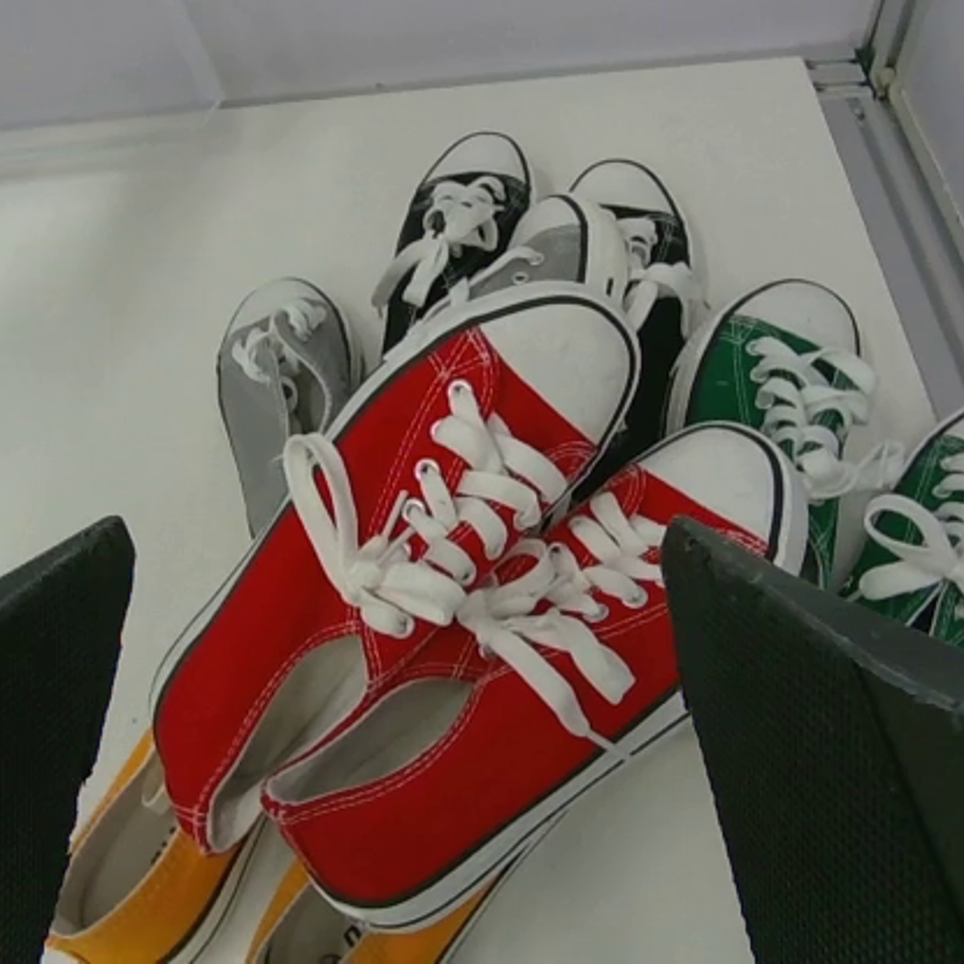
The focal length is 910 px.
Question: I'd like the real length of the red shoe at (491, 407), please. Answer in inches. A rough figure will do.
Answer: Approximately 9 in.

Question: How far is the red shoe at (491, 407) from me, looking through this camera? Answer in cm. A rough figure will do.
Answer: Estimated at 34 cm.

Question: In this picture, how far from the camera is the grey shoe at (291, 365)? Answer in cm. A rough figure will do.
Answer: Looks like 45 cm.

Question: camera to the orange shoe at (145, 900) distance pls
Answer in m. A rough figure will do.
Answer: Roughly 0.34 m.

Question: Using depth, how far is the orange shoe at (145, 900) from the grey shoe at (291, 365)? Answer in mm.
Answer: Estimated: 238 mm.

